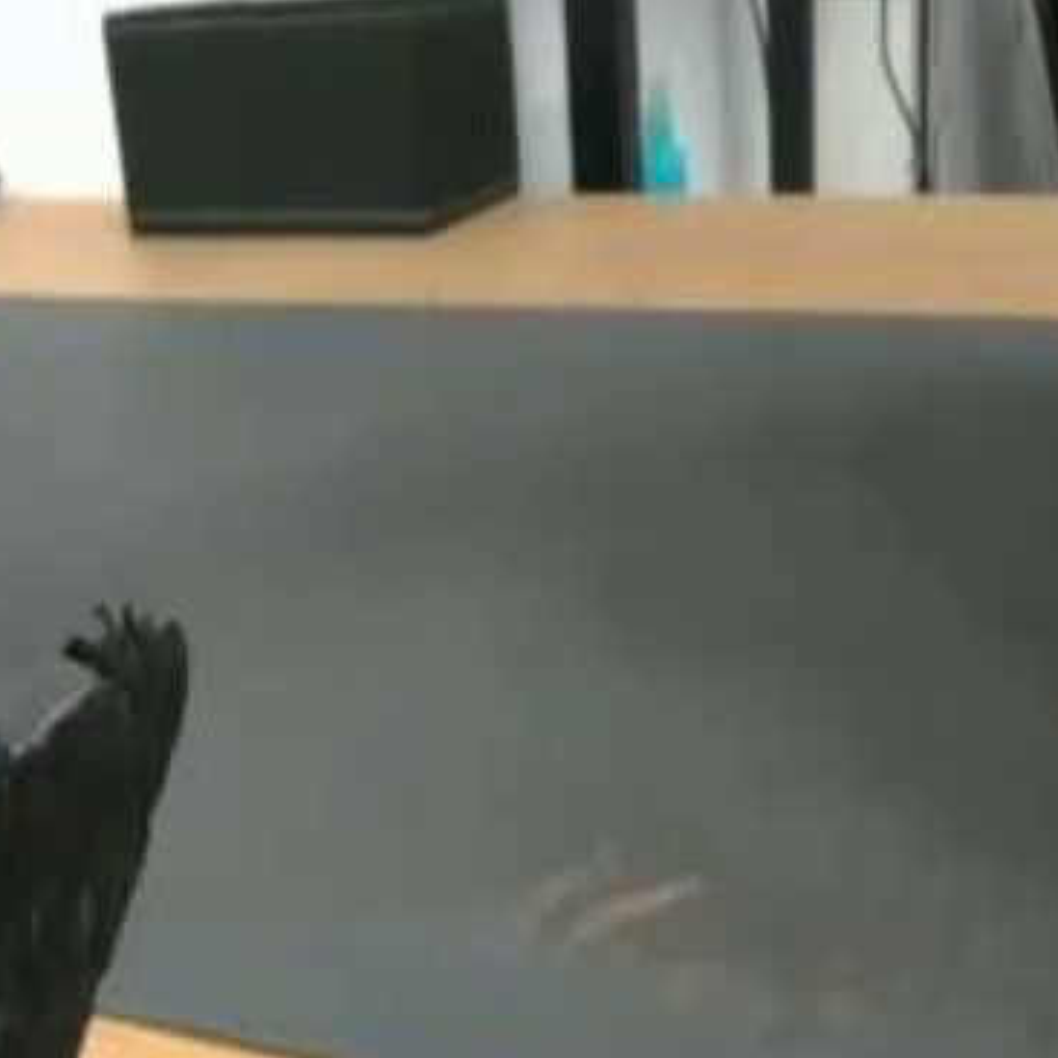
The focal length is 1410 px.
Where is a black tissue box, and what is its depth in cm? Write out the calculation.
Position in the image: (333, 114)
Edges: (118, 132), (513, 100)
Size in the image = √((513 - 118)² + (132 - 100)²) = 396 px
Actual size ≈ 22.7 cm
Depth = focal length · actual size / size in the image = 1410 · 22.7 / 396 = 80.8 cm
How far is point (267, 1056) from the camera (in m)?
0.230
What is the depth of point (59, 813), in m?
0.102
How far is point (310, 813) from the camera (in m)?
0.285
